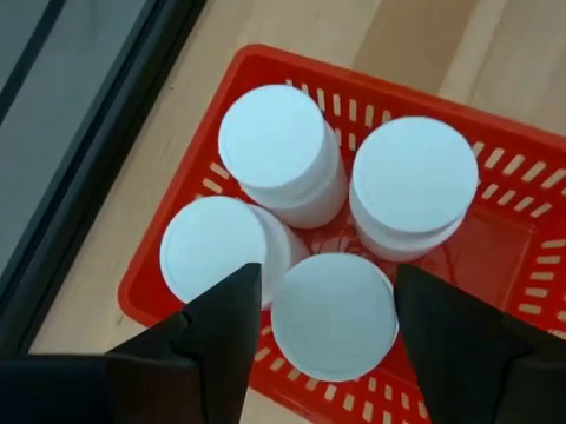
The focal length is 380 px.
(1) What distance is the spot at <447, 366> from the camera at?
a) 76 mm
b) 308 mm
c) 153 mm
Solution: a)
(2) Am I right that the red basket at <539, 254> is closer to the camera than the spot at <179, 272>, or not?
a) Yes
b) No
Solution: b)
(3) What's nearer the camera in this picture, the spot at <367, 386> or the spot at <34, 116>?
a) the spot at <367, 386>
b) the spot at <34, 116>
Solution: a)
(4) Need depth of the spot at <326, 72> from the camera.
a) 67 mm
b) 273 mm
c) 136 mm
d) 548 mm
Solution: c)
